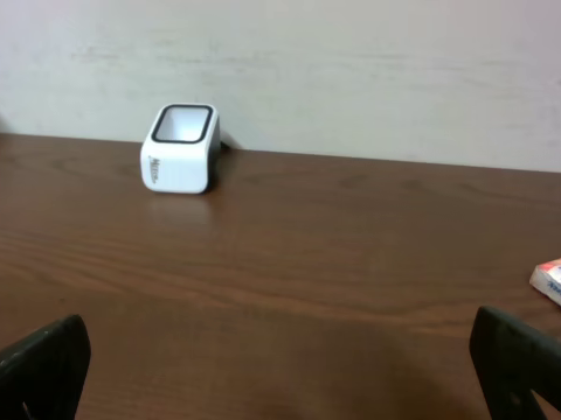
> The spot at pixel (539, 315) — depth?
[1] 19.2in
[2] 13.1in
2
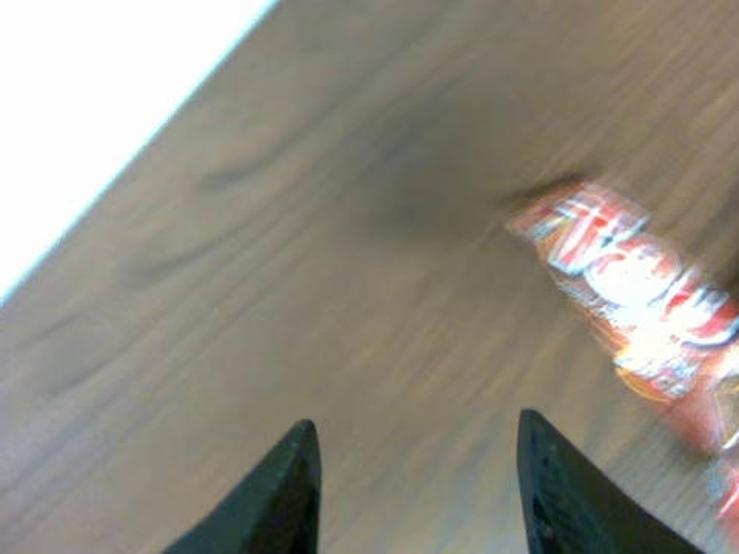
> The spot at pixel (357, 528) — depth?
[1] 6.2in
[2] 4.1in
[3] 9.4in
3
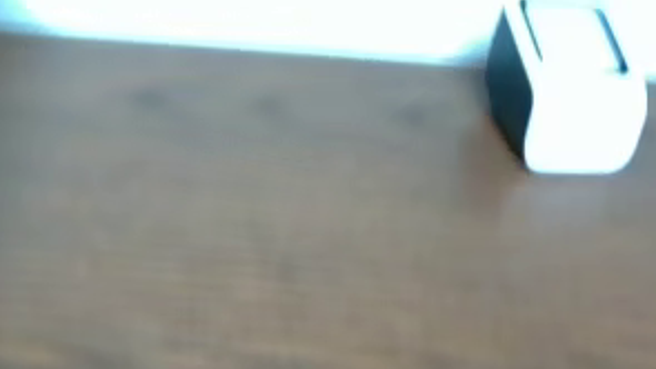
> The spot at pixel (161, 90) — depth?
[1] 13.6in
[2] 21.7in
2
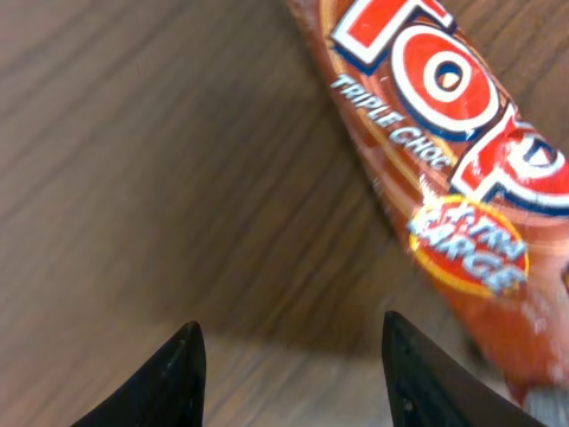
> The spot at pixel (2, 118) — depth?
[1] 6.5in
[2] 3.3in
1
